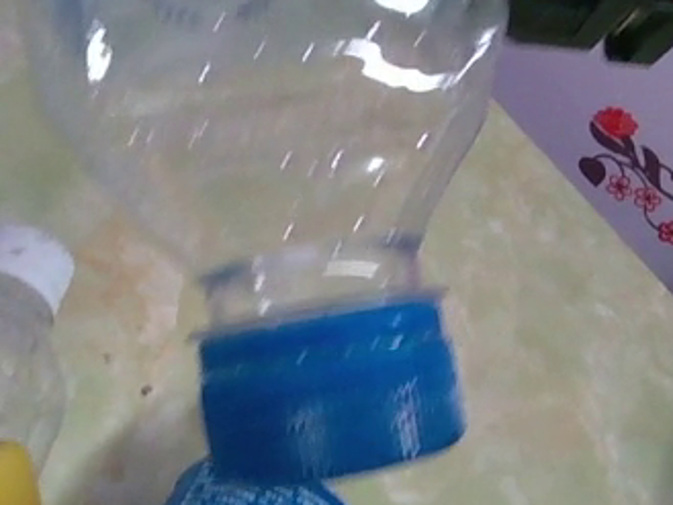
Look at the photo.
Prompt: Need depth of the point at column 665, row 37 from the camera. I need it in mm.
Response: Its depth is about 145 millimetres.

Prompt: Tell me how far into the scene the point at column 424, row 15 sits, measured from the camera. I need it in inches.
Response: 4 inches or so.

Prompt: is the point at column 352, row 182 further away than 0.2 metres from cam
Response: No

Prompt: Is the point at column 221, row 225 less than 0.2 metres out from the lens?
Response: Yes

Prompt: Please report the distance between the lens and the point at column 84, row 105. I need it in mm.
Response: It's about 95 millimetres away.

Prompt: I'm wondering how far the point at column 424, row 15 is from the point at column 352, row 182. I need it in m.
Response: 0.02 metres or so.

